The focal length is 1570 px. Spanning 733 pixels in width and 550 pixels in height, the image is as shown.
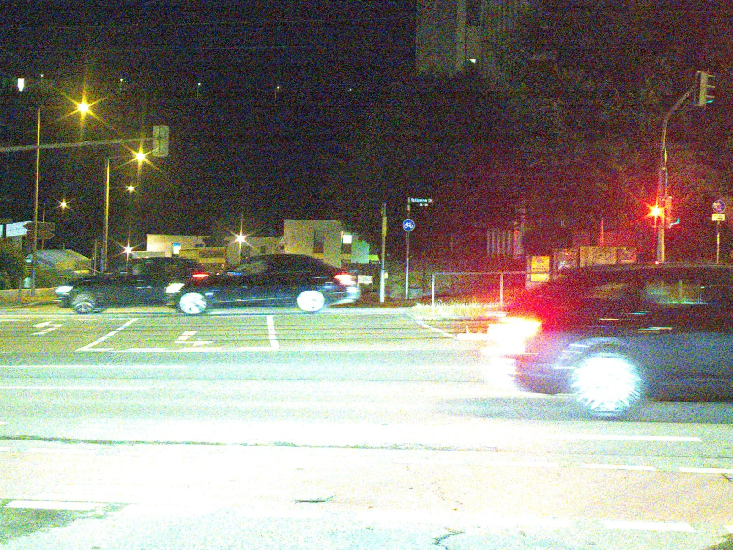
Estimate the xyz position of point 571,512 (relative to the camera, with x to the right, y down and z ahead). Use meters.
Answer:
(1.26, 1.45, 9.65)

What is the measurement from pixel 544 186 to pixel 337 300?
65.5 feet

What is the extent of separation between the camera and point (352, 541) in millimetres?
8479

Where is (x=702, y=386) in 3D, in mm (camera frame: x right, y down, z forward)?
(3086, 1016, 14454)

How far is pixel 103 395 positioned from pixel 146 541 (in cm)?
840

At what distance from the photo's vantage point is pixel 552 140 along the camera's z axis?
51364 millimetres

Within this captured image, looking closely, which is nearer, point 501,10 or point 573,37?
point 573,37

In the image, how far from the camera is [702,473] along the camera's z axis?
11555 mm

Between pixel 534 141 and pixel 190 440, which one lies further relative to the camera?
pixel 534 141

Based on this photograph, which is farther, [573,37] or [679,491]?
[573,37]

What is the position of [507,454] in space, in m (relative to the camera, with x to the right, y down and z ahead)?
(1.12, 1.41, 12.47)

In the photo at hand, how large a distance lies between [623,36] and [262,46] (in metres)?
26.5

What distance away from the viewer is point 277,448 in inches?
490

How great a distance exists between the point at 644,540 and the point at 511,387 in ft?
19.9

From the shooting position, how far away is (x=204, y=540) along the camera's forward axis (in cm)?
850

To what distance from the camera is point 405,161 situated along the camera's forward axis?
59143mm

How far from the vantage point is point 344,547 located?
329 inches

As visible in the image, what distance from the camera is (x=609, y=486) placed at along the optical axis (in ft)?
35.5

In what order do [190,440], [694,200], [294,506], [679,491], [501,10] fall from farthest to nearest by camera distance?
[501,10] > [694,200] > [190,440] > [679,491] > [294,506]

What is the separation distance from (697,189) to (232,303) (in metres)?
20.6

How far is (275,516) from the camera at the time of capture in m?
9.24

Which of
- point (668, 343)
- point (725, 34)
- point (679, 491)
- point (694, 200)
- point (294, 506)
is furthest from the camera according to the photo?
point (725, 34)

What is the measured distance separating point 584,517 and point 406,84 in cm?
5173
